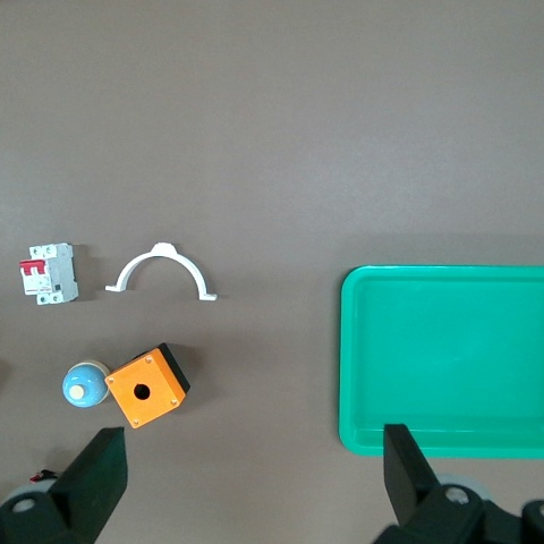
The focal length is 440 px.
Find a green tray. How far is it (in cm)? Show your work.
Location: (470, 356)
Edge pixels: (465, 455), (468, 266)
Span in the image = sqrt((468 - 465)**2 + (455 - 266)**2) = 189 px
True span ~ 26.0 cm
Distance from the camera = focal length * true span / span in the image = 440 * 26.0 / 189 = 60.5 cm
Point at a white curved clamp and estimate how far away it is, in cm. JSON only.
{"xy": [161, 249], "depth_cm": 59.5}
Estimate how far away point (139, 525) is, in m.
0.655
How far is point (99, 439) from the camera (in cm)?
13.8
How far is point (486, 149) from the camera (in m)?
0.577
